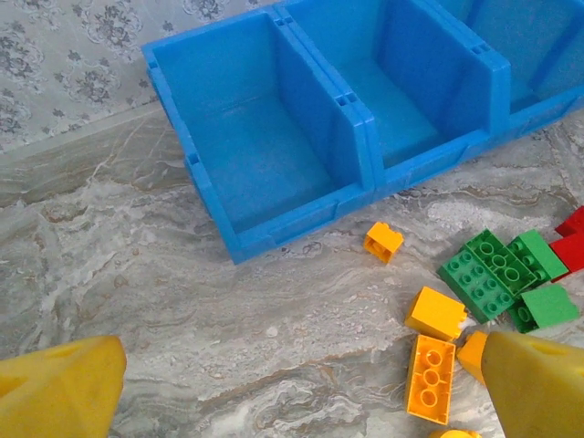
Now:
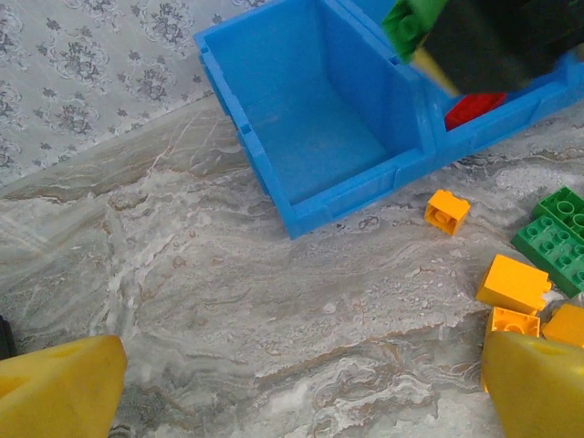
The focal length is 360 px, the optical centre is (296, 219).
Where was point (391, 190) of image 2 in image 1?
[332, 220]
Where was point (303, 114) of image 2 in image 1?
[253, 132]
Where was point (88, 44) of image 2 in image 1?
[21, 40]
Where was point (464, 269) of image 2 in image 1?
[396, 296]
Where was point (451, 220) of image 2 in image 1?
[386, 251]
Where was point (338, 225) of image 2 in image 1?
[283, 249]
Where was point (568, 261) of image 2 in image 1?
[481, 293]
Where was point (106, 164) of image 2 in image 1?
[39, 169]
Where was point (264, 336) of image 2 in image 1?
[207, 359]
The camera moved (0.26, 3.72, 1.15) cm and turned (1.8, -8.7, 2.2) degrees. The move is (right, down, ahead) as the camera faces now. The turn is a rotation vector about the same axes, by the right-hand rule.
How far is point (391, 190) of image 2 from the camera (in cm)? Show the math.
Same point in image 1: (332, 220)
Lens distortion: small
Without the rotation = (332, 220) rotated by (-1.8, 8.7, -2.2) degrees = (389, 229)
Shift in y = 229 - 190 = 39 px
Pixels from centre = 229 - 219 = 10 px
Depth = (focal length × move down - pixels from centre × move ahead) / shift = (360 × 3.72 - 10 × 1.15) / 39 = (1339.2 - 11.5) / 39 = 1327.7 / 39 = 34.0 cm
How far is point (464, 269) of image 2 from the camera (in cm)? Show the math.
Same point in image 1: (396, 296)
Lens distortion: small
Without the rotation = (396, 296) rotated by (-1.8, 8.7, -2.2) degrees = (462, 307)
Shift in y = 307 - 269 = 38 px
Pixels from centre = 307 - 219 = 88 px
Depth = (focal length × move down - pixels from centre × move ahead) / shift = (360 × 3.72 - 88 × 1.15) / 38 = (1339.2 - 101.2) / 38 = 1238 / 38 = 32.6 cm
